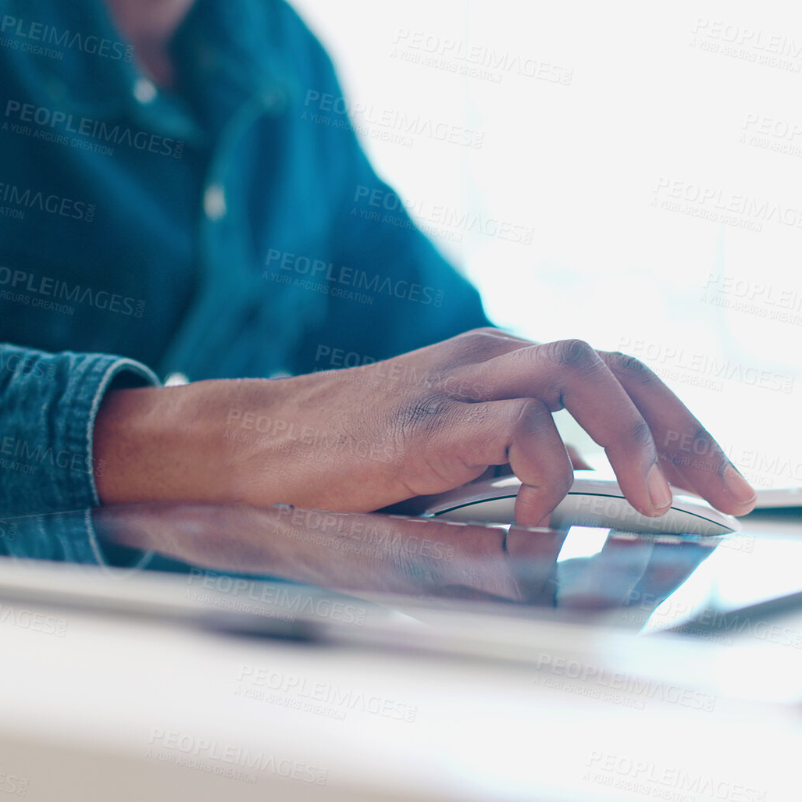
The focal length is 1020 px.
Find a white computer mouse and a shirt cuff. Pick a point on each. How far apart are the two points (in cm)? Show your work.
White computer mouse: pixel (579, 507), depth ≈ 35.3 cm
Shirt cuff: pixel (30, 436), depth ≈ 36.9 cm
Offset in the image plane ≈ 19.8 cm
Depth offset = 36.9 - 35.3 = 1.6 cm
Total distance = √(offset in the image plane² + depth offset²) = √(19.8² + 1.6²) = 19.9 cm
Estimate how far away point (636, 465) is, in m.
0.342
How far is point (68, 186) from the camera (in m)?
0.654
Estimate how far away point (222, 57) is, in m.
0.765
